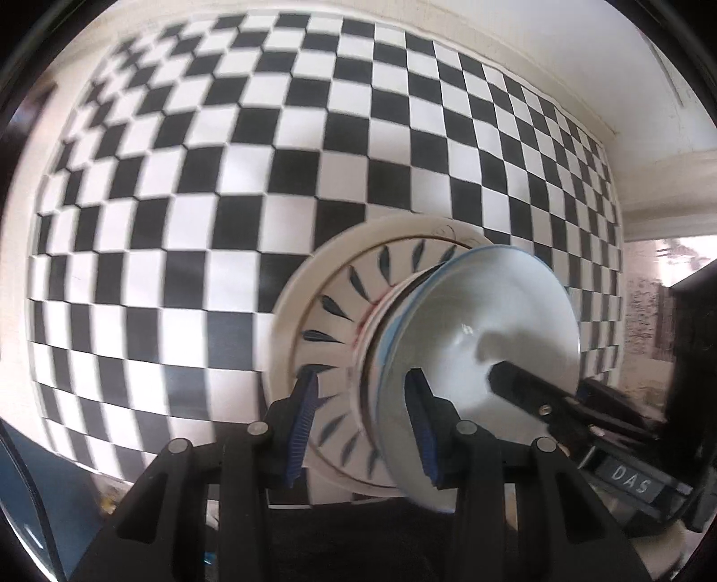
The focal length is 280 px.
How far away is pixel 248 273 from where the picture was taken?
7.15 inches

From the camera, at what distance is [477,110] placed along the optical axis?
0.230 meters

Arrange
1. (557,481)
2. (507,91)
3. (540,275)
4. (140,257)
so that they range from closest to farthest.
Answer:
1. (557,481)
2. (540,275)
3. (140,257)
4. (507,91)

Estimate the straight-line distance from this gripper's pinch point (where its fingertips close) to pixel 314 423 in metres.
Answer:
0.059

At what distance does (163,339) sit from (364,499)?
22.0 cm

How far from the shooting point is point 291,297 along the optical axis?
0.152m

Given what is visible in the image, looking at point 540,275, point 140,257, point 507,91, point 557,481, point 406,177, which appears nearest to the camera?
point 557,481

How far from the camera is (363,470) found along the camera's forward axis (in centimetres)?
16.5

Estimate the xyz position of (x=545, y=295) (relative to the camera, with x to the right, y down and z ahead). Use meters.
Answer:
(0.090, -0.004, 0.111)

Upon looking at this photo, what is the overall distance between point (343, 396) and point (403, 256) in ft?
0.328

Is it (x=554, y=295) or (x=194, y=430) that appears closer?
(x=554, y=295)

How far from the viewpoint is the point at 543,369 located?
124 millimetres

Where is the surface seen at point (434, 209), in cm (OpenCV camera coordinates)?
(6.4, -7.9, 21.6)

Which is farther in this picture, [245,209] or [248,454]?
[245,209]

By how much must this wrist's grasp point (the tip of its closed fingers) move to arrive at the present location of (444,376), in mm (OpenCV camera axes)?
(49, 7, 17)

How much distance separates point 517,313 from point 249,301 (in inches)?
6.69

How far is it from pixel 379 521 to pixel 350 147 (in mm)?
348

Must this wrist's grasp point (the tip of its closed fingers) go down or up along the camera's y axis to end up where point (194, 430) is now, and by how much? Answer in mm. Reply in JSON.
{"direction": "down", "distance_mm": 65}

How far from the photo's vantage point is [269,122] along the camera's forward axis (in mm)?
180

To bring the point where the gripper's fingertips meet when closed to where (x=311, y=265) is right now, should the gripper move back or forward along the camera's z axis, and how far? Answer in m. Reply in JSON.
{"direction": "forward", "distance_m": 0.024}

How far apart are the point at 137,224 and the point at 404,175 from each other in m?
0.222

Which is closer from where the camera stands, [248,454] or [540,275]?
[248,454]

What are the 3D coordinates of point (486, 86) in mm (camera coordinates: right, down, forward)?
(160, -272, 236)

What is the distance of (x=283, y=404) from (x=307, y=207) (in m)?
0.146

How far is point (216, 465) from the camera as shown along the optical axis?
62 millimetres

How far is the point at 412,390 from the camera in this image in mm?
101

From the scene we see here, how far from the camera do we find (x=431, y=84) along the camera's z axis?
21.6 centimetres
